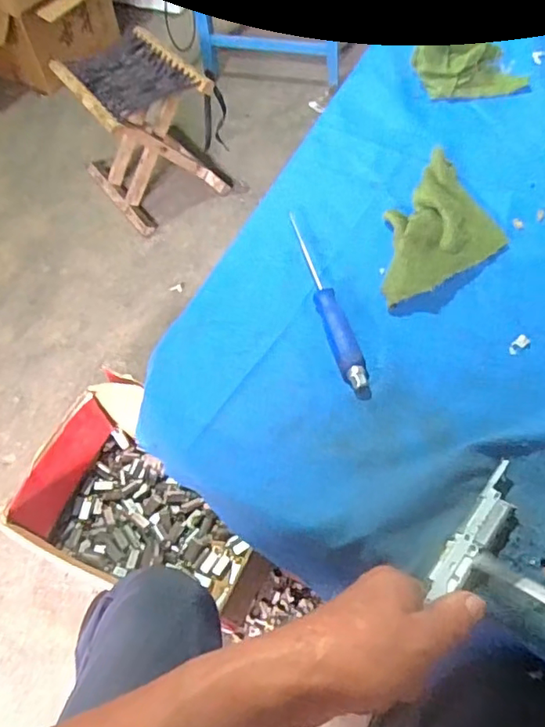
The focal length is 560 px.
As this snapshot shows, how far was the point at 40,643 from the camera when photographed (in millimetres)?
931

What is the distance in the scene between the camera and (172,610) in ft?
1.660

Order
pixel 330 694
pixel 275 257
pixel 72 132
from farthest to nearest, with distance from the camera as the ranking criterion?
pixel 72 132, pixel 275 257, pixel 330 694

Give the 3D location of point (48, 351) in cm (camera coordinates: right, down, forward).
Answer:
(-50.0, -2.7, 124.8)

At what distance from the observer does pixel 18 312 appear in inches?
52.25

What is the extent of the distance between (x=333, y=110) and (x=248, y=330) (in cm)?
30.3

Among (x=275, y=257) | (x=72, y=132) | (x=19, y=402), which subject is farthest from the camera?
(x=72, y=132)

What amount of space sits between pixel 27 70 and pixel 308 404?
1865 mm

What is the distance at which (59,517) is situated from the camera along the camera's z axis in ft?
3.213

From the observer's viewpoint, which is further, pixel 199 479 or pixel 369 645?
pixel 199 479

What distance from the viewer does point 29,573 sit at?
0.973m

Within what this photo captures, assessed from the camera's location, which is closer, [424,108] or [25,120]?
[424,108]

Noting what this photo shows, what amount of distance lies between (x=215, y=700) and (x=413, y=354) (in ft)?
0.891

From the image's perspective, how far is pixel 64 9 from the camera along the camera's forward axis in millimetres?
1677

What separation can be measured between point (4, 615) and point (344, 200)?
88.7 centimetres

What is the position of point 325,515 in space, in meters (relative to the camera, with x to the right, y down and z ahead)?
(0.034, 0.098, 0.360)

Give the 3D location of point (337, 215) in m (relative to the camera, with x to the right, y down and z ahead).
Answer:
(0.060, -0.135, 0.511)

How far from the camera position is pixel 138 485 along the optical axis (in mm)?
1021

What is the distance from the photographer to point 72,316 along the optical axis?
50.53 inches

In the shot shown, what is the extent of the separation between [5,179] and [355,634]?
1.664m

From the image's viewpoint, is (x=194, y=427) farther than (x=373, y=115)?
No

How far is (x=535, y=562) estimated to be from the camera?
0.338 m

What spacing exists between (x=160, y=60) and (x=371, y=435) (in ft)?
4.127
